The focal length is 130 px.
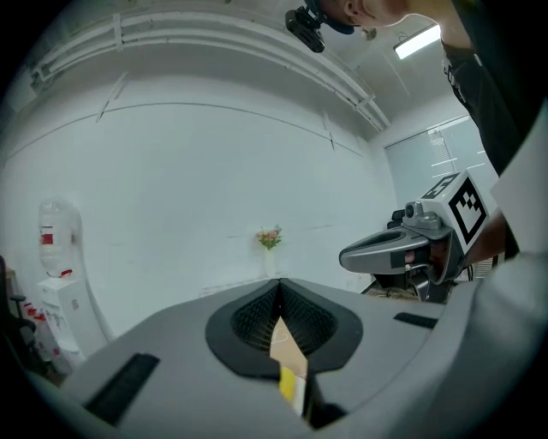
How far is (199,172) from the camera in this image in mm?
763

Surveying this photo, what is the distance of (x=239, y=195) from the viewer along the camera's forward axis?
0.874 meters

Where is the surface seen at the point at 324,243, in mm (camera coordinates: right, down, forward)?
(467, 228, 1173)

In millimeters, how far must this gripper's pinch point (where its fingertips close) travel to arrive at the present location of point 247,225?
795

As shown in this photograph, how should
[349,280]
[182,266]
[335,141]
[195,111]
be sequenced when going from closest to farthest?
[182,266], [195,111], [349,280], [335,141]

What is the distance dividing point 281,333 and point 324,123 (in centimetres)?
208.5

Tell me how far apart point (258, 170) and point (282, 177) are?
0.217 meters

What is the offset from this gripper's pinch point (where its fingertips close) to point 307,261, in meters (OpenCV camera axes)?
(0.276, 0.310, 0.958)

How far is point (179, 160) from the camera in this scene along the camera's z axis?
0.702 m

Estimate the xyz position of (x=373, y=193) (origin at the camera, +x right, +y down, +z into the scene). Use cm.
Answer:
(163.7, -42.7, 181.8)

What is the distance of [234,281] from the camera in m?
0.797

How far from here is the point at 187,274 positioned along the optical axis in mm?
679

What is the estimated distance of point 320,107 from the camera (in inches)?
58.12

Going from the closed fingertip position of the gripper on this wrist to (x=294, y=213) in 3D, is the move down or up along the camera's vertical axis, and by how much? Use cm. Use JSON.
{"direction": "up", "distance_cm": 9.6}

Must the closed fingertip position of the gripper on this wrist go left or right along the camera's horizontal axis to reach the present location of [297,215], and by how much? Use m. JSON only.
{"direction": "right", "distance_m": 0.181}

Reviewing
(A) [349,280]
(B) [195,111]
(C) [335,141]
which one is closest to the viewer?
(B) [195,111]

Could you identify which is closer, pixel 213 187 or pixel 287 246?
pixel 213 187

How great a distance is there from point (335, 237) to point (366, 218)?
770mm

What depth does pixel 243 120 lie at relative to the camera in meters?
0.931

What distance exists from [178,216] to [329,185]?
1357 mm

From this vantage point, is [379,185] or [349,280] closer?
[349,280]

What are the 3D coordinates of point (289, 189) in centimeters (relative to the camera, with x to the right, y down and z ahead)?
(12.5, -25.1, 105.9)

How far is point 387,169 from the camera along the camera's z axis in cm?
179.3

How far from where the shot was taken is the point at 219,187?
32.22 inches

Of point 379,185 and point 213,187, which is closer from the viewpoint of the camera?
point 213,187

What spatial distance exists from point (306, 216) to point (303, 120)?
44.15 inches

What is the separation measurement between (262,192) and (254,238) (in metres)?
0.346
